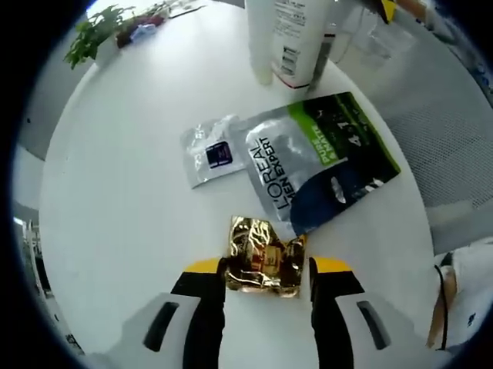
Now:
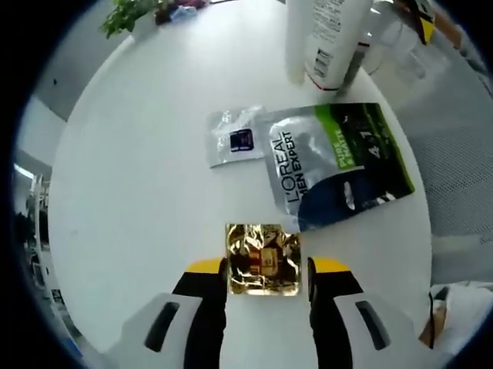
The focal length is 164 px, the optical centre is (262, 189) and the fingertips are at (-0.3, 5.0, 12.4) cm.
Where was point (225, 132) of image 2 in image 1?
[200, 148]
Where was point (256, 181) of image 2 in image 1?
[241, 193]
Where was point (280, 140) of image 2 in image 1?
[258, 147]
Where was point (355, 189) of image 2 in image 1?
[342, 182]
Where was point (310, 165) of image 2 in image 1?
[292, 167]
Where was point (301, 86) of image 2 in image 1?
[271, 87]
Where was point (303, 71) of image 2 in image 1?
[270, 72]
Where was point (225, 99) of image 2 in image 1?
[195, 114]
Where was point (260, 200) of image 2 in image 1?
[249, 212]
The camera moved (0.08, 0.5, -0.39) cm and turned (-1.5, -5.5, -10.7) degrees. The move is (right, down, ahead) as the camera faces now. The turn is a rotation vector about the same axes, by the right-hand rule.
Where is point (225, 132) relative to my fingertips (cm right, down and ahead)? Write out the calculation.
Same point in image 1: (200, 148)
Lens distortion: small
Corrected for the turn = (200, 148) rotated by (1.5, 5.5, 10.7) degrees = (226, 136)
Shift in y = 136 − 132 = 4 px, too small to triangulate
Depth by eye ≈ 15.3 cm
Right of the camera ≈ -3.7 cm
Down from the camera ≈ -5.7 cm
From the fingertips = (right, down, depth) − fingertips = (-3.7, -5.7, 15.3) − (-0.3, 5.0, 12.4) = (-3.4, -10.7, 2.9) cm
Between the fingers? no
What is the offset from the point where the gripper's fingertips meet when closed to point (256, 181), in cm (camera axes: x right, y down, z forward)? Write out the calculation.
Same point in image 1: (241, 193)
Lens distortion: small
Corrected for the turn = (241, 193) rotated by (1.5, 5.5, 10.7) degrees = (257, 186)
Shift in y = 186 − 181 = 5 px, too small to triangulate
Depth by eye ≈ 14.0 cm
Right of the camera = (x − centre x) × depth / focal length = (256 − 262) × 14.0 / 164 = -0.5 cm
Down from the camera = (y − centre y) × depth / focal length = (181 − 189) × 14.0 / 164 = -0.7 cm
From the fingertips = (right, down, depth) − fingertips = (-0.5, -0.7, 14.0) − (-0.3, 5.0, 12.4) = (-0.2, -5.7, 1.6) cm
Between the fingers? no
